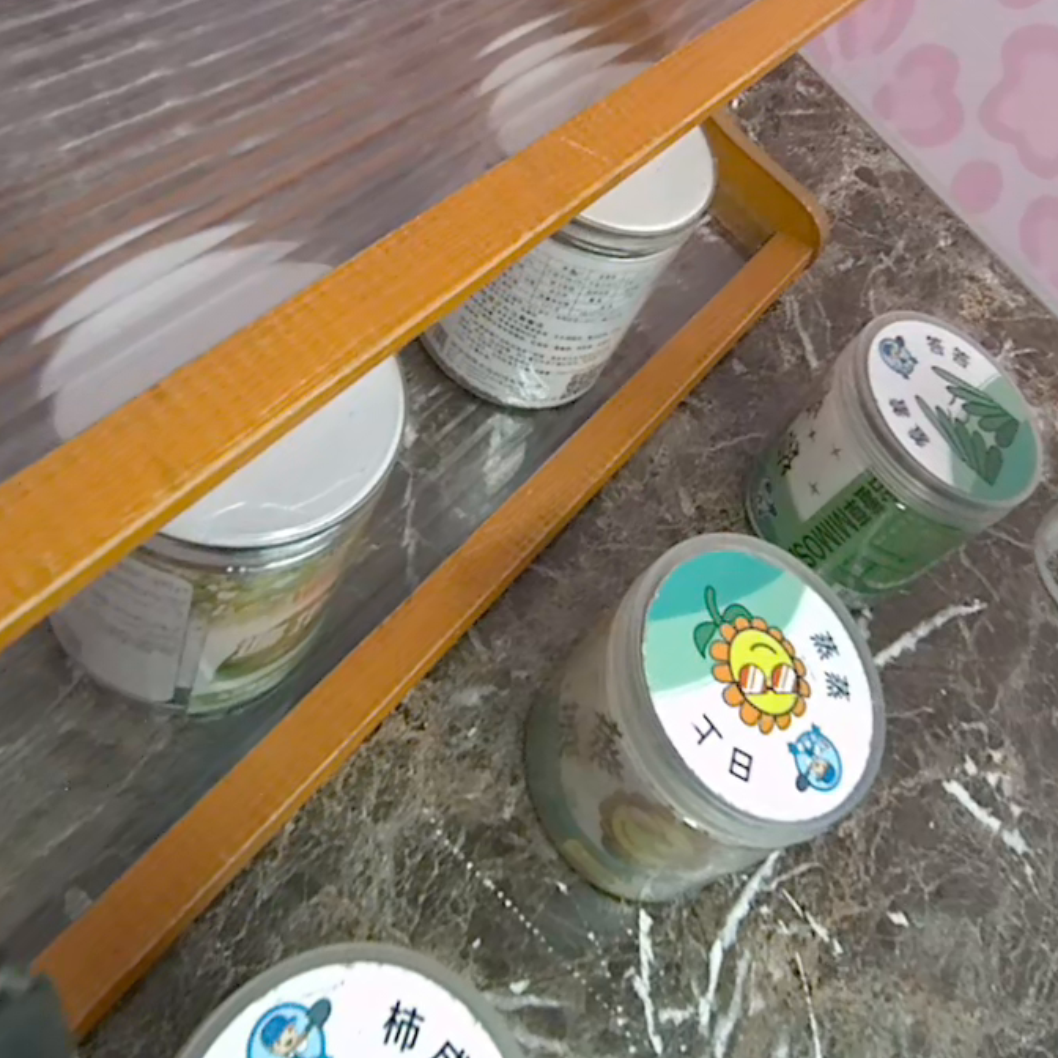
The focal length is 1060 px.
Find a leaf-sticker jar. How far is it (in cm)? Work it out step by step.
Location: (913, 454)
Opposite edges: (818, 401), (985, 527)
Size in pixels = sqrt((985 - 818)^2 + (527 - 401)^2) = 209 px
Real size ≈ 7.3 cm
Depth = focal length * real size / size in pixels = 1060 * 7.3 / 209 = 37.0 cm
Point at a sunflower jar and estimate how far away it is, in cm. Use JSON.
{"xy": [704, 721], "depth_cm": 28.8}
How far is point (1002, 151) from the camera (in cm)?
70.1
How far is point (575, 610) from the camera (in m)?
0.396
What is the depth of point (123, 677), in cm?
28.9
